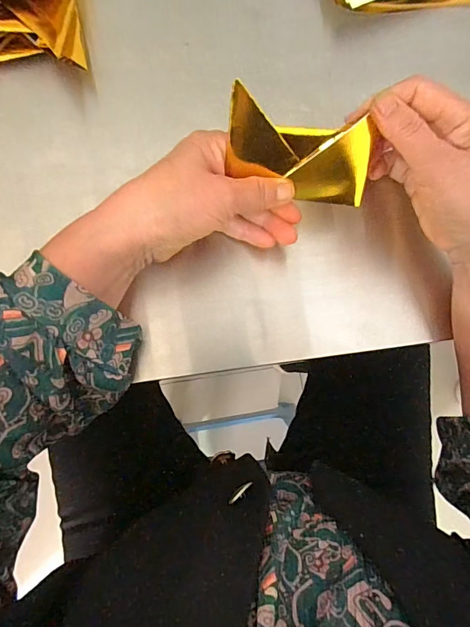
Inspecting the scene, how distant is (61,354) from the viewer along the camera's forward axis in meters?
0.240

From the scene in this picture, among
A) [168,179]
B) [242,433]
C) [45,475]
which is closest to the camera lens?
[168,179]

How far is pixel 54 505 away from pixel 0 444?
0.847 feet

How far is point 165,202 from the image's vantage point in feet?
0.791

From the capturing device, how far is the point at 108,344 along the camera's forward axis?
0.262 m

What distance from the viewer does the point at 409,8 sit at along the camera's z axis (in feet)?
1.213

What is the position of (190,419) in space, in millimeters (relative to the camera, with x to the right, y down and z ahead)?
(-112, 267, 1030)

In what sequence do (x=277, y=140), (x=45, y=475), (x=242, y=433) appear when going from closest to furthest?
(x=277, y=140)
(x=45, y=475)
(x=242, y=433)

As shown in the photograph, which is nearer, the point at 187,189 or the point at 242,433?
the point at 187,189

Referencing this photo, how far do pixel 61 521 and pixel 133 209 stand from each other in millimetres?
387

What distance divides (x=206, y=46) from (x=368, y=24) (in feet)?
0.497

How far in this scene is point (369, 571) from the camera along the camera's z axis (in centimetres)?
21.9

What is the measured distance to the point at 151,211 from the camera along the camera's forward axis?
241 mm

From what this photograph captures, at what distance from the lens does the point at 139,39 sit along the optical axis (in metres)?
0.340

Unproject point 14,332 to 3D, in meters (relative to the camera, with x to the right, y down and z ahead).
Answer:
(-0.122, 0.011, 0.227)

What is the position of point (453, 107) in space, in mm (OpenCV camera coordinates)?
(136, -128, 255)

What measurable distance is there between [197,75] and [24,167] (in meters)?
0.156

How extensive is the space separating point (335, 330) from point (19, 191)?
265 millimetres

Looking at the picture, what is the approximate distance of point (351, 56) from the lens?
0.352 metres

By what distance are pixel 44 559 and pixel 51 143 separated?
0.410m

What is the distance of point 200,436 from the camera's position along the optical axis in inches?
39.45

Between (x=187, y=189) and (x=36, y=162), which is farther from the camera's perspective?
(x=36, y=162)

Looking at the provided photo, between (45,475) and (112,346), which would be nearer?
(112,346)
